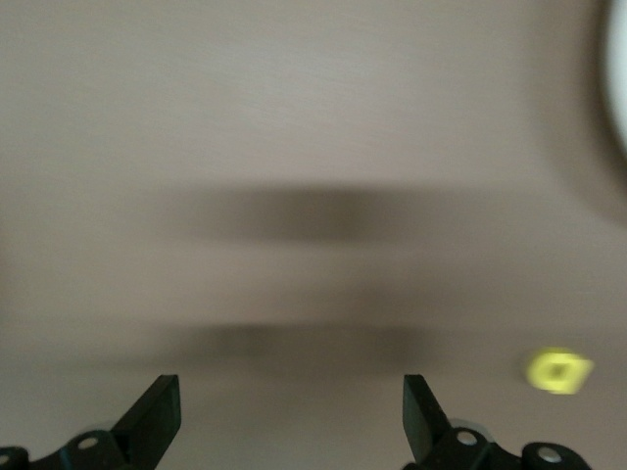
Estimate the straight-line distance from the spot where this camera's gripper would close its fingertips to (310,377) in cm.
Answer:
6.3

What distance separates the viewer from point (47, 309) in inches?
8.43

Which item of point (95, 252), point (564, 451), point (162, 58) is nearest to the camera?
point (564, 451)

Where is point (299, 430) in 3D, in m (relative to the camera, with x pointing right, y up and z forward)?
(-0.011, -0.118, 0.233)

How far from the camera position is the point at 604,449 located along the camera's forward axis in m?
0.236

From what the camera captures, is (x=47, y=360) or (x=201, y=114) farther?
(x=47, y=360)

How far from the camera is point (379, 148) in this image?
0.193 metres

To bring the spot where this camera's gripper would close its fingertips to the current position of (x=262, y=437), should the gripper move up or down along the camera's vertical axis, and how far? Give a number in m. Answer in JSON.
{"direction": "down", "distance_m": 0.060}

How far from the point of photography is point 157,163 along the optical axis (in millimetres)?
195

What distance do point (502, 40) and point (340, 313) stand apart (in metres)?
0.161

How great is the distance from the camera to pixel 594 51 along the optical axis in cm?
18.3

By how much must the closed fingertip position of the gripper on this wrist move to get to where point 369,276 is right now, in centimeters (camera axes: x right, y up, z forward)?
(4.0, 4.2, 4.5)

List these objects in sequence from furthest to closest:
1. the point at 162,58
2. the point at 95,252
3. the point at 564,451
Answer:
the point at 95,252
the point at 162,58
the point at 564,451

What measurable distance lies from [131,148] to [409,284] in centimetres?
16.3

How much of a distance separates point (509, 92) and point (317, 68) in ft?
0.315

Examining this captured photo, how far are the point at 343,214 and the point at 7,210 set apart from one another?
0.588 feet

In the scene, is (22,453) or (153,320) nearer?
(22,453)

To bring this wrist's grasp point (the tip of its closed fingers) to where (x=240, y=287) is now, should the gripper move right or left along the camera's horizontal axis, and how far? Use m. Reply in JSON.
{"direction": "left", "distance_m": 0.032}

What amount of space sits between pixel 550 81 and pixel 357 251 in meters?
0.127

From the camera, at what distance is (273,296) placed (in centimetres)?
21.2

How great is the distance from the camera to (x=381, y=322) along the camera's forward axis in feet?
0.709

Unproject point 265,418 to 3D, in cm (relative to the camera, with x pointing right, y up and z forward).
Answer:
(-3.1, -11.0, 23.1)

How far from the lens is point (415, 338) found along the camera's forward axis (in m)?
0.218

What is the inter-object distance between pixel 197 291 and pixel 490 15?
0.670ft

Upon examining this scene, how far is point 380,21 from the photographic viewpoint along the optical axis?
0.179 m

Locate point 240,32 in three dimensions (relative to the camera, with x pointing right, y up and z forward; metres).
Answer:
(-0.036, 0.099, 0.181)
